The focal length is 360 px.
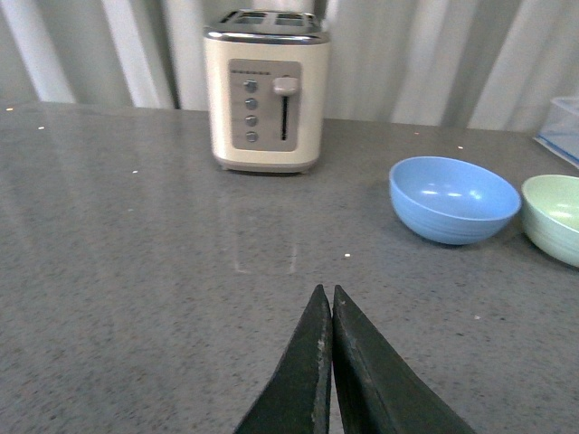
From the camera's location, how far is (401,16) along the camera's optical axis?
0.609m

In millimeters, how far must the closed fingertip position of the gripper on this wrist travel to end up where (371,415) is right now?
40

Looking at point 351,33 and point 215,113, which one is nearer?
point 215,113

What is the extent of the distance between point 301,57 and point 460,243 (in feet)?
0.871

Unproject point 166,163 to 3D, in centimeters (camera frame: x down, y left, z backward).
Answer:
(-8.6, 17.8, -52.6)

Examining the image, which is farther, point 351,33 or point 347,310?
point 351,33

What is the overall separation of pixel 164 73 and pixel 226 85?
1.120 feet

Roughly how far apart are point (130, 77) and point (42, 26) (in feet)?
0.532

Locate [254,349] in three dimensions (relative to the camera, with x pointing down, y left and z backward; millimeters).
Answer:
(97, 26, -274)

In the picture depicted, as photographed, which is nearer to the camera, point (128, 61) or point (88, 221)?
point (88, 221)

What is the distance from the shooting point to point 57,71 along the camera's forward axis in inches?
27.12

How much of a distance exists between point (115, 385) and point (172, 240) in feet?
0.539

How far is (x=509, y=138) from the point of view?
0.670m

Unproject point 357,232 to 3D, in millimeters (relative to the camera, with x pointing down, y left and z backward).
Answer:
(12, -77, -404)

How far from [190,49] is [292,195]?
0.382m

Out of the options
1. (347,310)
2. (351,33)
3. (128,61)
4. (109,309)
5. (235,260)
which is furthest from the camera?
(128,61)

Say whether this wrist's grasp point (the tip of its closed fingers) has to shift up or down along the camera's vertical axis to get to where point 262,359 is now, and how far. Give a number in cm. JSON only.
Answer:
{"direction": "down", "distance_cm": 8.1}

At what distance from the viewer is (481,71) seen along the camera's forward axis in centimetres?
66.0

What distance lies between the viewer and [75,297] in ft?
1.011

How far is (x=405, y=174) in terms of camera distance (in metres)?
0.430

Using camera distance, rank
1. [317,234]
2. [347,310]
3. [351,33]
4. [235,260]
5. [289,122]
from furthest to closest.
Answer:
[351,33] → [289,122] → [317,234] → [235,260] → [347,310]

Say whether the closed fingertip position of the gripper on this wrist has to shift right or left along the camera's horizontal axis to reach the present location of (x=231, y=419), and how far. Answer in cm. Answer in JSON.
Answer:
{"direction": "left", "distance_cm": 4.6}

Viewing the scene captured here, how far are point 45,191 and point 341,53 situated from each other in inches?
20.02

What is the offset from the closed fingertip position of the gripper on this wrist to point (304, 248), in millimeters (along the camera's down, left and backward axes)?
(6, -7, -277)

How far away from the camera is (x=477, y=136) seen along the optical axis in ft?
2.207

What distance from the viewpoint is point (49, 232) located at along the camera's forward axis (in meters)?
0.381

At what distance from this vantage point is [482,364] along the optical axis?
273mm
